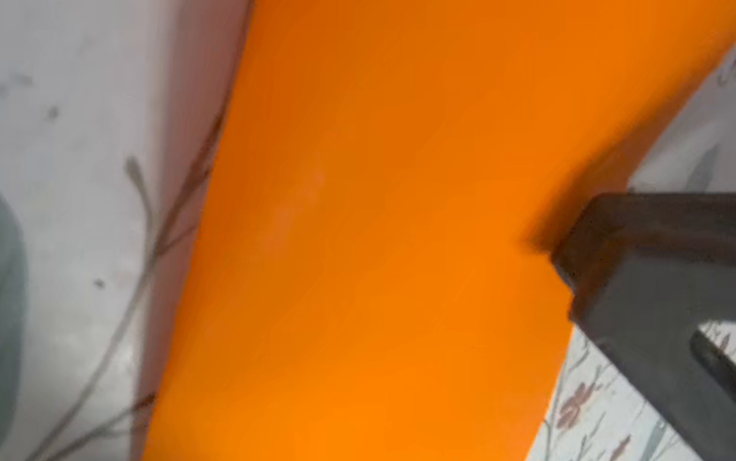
(1) Camera-to-spot at pixel 353,58 range in centimetres?
Solution: 7.1
(2) The spot at pixel 216,314 is it farther from camera than the spot at pixel 324,437?
Solution: no
(3) What's the depth of the spot at pixel 12,25 in this frame in centimetres?
Solution: 4.7
(4) Is the spot at pixel 353,195 at a shallower depth than the spot at pixel 480,236?
Solution: yes
(5) What is the distance between the camera and the spot at pixel 196,426 in centimetres?
Solution: 7.7
(6) Checking: how far is the spot at pixel 196,426 from the spot at pixel 353,58 in centimetres?
Solution: 4.6
(7) What distance separates the spot at pixel 480,236 from the spot at pixel 12,25 in centimetres?
Solution: 7.2
